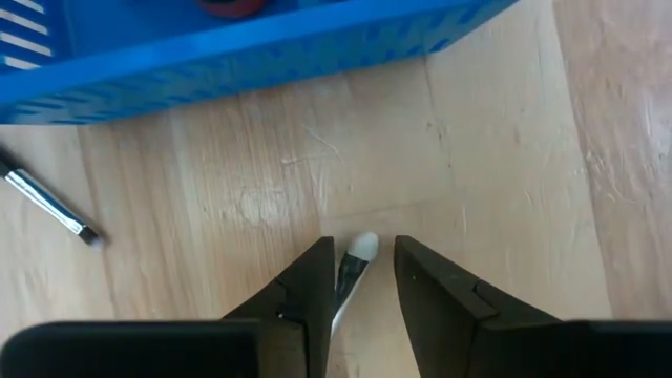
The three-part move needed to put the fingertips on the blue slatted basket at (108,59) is 1.9 inches left, 2.2 inches up and 1.4 inches back.
